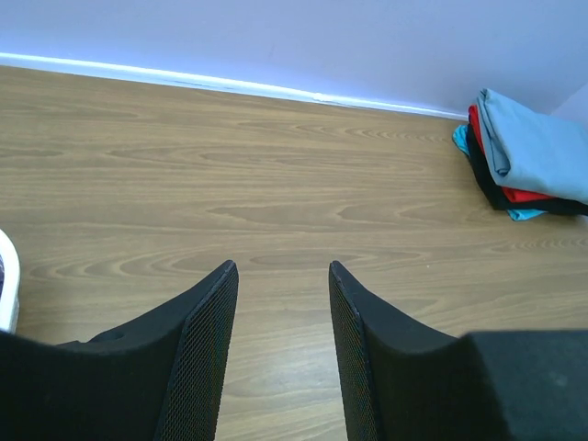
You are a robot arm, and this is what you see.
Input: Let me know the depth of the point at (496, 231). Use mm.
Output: Around 622 mm
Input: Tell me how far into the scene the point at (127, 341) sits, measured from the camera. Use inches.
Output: Around 2.7 in
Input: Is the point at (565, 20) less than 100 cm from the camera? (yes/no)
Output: Yes
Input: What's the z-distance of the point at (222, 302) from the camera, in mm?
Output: Around 115 mm
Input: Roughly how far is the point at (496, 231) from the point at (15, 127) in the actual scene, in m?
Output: Around 0.742 m
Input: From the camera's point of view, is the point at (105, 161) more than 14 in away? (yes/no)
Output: Yes
